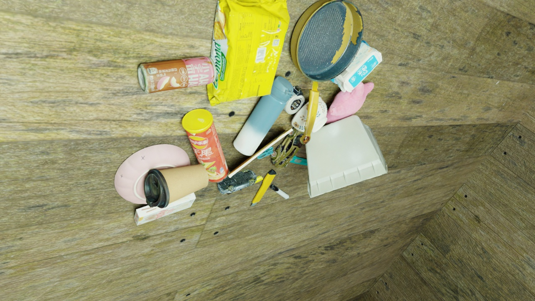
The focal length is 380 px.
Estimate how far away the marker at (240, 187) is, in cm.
120.1
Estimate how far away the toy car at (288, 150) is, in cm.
116.8
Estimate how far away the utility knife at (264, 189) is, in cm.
126.7
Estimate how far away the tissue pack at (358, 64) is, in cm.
102.3
